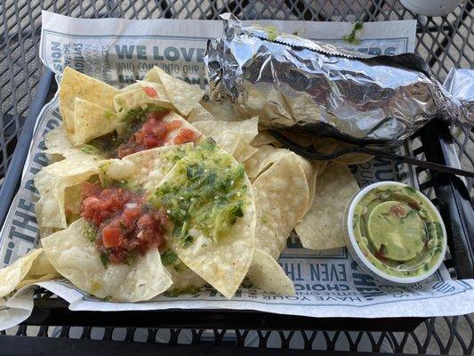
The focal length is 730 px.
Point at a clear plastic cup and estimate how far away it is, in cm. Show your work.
Location: (385, 262)
Edge pixels: (346, 206), (431, 274)
Span in pixels = sqrt((431 - 346)^2 + (274 - 206)^2) = 109 px
Real span ≈ 7.3 cm
Distance from the camera = focal length * real span / span in pixels = 730 * 7.3 / 109 = 48.9 cm
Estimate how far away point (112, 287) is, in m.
0.47
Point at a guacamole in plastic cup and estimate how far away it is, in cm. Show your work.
Location: (395, 232)
Edge pixels: (355, 195), (436, 270)
Span in pixels = sqrt((436 - 355)^2 + (270 - 195)^2) = 110 px
Real span ≈ 7.5 cm
Distance from the camera = focal length * real span / span in pixels = 730 * 7.5 / 110 = 49.8 cm
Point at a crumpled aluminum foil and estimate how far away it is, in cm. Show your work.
Location: (325, 85)
Edge pixels: (204, 61), (471, 123)
Span in pixels = sqrt((471 - 204)^2 + (123 - 61)^2) = 274 px
Real span ≈ 19.5 cm
Distance from the camera = focal length * real span / span in pixels = 730 * 19.5 / 274 = 52.0 cm
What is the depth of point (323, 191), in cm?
54.3
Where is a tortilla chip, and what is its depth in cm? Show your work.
Location: (222, 249)
Edge pixels: (197, 148), (229, 297)
Span in pixels = sqrt((229 - 197)^2 + (297 - 148)^2) = 152 px
Real span ≈ 9.7 cm
Distance from the camera = focal length * real span / span in pixels = 730 * 9.7 / 152 = 46.6 cm
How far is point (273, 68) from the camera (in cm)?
51.4
